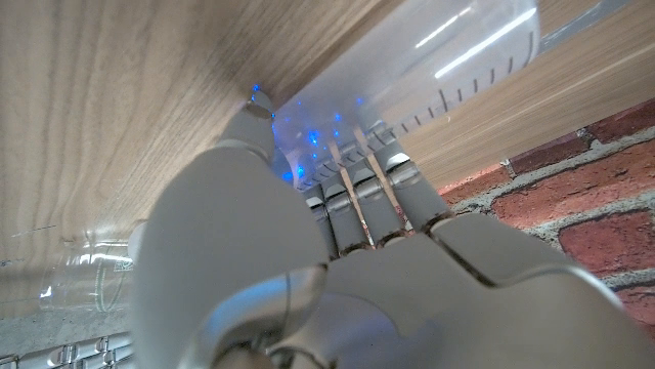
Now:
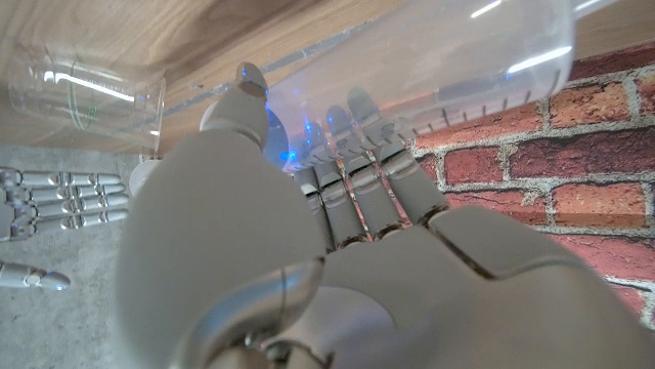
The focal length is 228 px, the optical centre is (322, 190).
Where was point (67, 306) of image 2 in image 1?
out of view
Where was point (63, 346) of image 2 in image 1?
out of view
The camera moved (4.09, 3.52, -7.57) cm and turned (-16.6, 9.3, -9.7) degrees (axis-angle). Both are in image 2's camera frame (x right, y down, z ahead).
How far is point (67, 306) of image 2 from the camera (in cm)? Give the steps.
Same point in image 1: out of view, so can't triangulate
Depth by eye ≈ 63.8 cm
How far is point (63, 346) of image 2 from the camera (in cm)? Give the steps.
Same point in image 1: out of view, so can't triangulate
Depth by eye ≈ 62.2 cm
